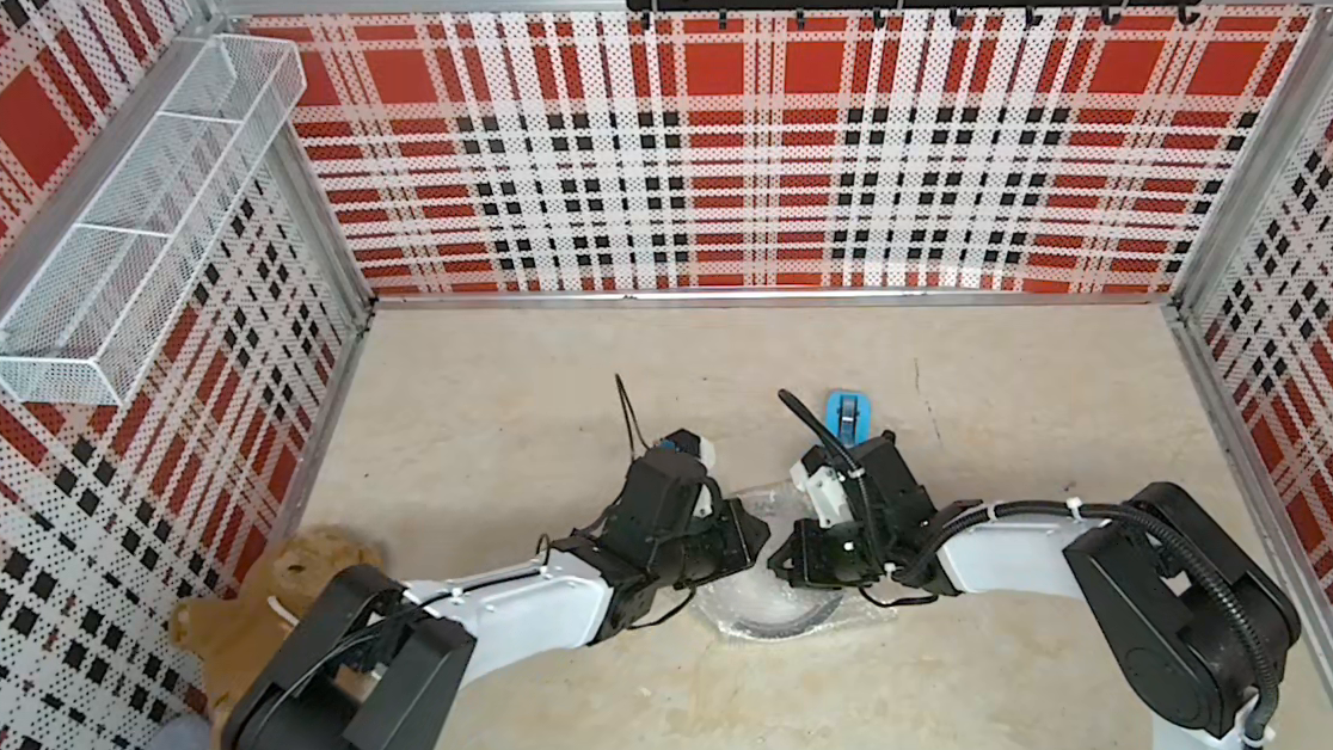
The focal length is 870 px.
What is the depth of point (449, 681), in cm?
47.7
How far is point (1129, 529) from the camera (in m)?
0.575
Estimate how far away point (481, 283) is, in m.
1.276
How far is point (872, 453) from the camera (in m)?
0.796
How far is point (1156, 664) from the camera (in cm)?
52.4
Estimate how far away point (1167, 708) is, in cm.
53.5
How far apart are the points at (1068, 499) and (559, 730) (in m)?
0.550
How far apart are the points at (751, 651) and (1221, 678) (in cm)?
49.7
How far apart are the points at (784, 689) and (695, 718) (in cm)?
9.3
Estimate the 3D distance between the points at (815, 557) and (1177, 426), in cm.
53.9
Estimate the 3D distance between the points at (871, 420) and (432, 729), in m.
0.694
